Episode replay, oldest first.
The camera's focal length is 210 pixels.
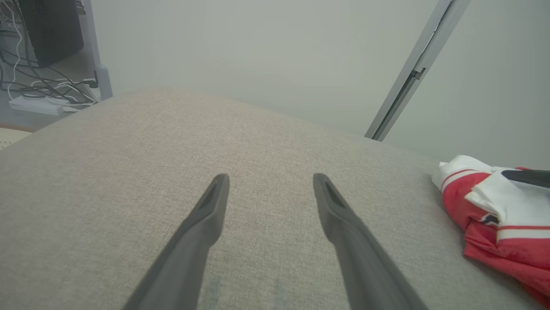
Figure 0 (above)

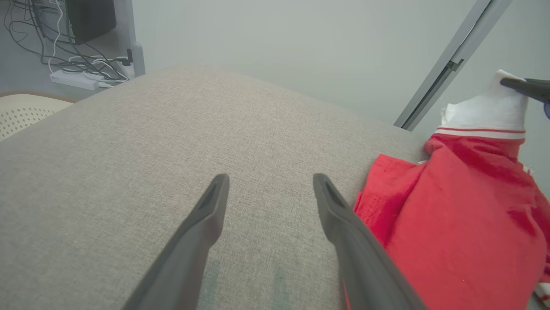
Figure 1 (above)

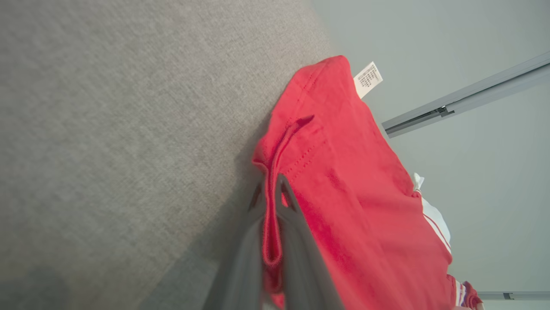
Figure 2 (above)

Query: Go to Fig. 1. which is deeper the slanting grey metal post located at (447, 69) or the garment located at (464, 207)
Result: the slanting grey metal post
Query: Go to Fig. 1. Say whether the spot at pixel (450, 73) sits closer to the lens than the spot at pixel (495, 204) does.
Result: no
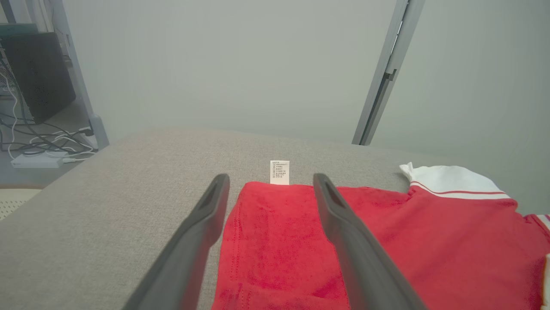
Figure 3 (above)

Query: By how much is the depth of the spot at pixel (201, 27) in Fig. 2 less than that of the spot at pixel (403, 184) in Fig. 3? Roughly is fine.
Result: 20 cm
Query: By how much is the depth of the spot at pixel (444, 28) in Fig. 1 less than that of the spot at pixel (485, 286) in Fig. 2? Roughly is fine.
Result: 42 cm
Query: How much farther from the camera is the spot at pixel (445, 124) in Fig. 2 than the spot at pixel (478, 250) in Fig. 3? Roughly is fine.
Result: 42 cm
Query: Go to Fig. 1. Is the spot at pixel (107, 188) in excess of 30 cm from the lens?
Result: no
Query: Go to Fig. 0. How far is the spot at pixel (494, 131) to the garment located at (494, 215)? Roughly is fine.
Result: about 67 cm
